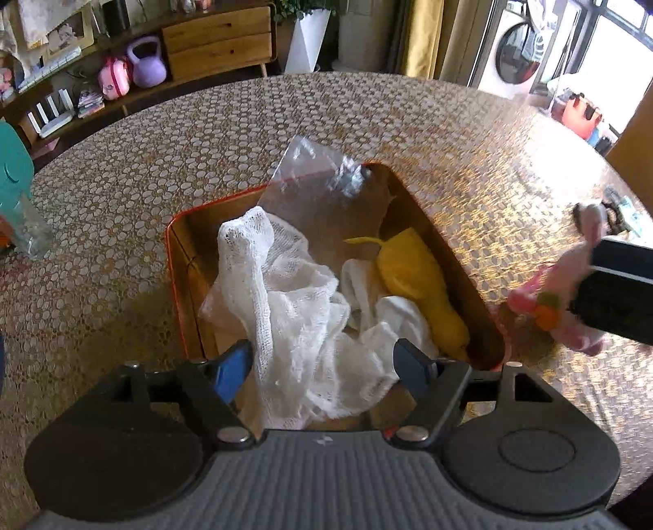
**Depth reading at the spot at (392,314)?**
Roughly 190 mm

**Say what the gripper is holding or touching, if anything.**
The gripper's blue-tipped fingers are open around the near side of the white cloth, and it doesn't clearly hold anything.

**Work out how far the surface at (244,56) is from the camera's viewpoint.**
Roughly 1165 mm

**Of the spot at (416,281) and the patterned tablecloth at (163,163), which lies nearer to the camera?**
The spot at (416,281)

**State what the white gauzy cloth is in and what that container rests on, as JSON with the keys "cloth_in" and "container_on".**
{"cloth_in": "brown tray", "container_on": "patterned table"}

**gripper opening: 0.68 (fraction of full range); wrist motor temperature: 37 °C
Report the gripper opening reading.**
The gripper opening reads 0.68 of its full range.

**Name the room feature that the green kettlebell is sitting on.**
No green kettlebell; the one on the shelf is purple.

